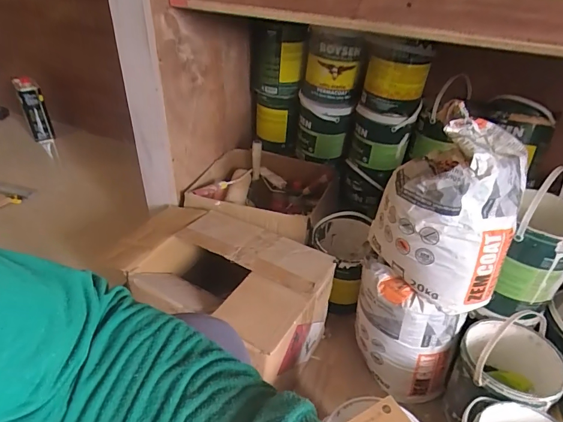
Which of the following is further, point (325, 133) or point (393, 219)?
point (325, 133)

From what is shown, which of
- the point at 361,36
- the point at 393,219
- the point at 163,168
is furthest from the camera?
the point at 163,168

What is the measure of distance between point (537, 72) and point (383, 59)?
437 mm

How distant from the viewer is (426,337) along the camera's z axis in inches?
28.30

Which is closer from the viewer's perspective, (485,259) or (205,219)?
(485,259)

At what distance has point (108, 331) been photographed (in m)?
0.278

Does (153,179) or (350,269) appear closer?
(350,269)

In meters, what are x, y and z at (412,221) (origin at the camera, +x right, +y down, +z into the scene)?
(0.218, 0.017, 0.633)

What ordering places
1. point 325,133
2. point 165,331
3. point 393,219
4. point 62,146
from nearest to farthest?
point 165,331 < point 393,219 < point 325,133 < point 62,146

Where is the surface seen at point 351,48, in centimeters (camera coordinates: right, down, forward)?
(17.2, -40.2, 93.6)

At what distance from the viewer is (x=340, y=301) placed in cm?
98.1

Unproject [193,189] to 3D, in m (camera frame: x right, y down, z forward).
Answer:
(-0.246, -0.060, 1.059)

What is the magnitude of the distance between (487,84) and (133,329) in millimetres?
1067

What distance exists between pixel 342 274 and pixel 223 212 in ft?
1.082

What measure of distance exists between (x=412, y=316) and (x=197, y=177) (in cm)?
67.6

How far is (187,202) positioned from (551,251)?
81.1cm

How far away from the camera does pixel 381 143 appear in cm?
104.4

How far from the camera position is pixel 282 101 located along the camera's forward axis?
114.0 centimetres

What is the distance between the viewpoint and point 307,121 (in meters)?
1.115

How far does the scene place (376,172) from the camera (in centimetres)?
110.8

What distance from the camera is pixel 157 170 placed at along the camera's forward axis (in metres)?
1.007

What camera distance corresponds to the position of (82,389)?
265mm

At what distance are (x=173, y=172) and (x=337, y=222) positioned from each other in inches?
17.89
